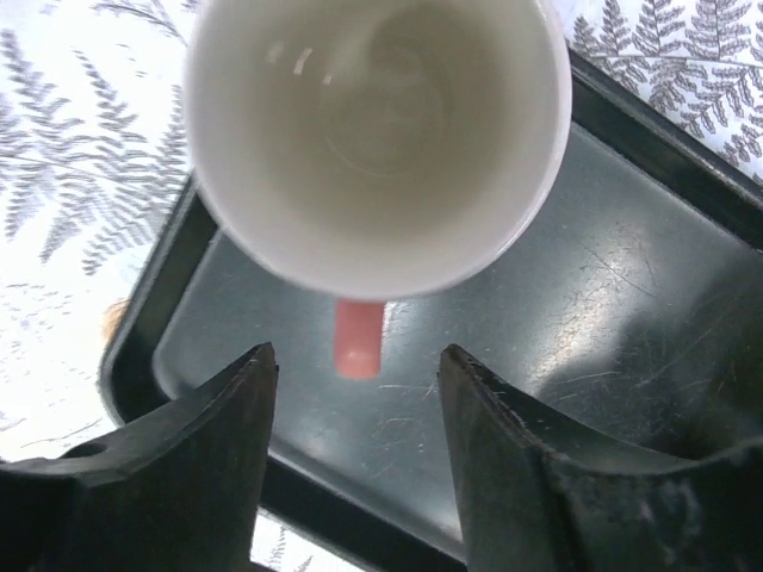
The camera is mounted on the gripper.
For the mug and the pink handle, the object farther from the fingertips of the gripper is the mug.
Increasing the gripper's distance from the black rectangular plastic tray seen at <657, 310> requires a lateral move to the left.
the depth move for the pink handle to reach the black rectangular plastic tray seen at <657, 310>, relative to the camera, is farther
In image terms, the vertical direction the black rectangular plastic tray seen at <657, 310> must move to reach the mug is up.
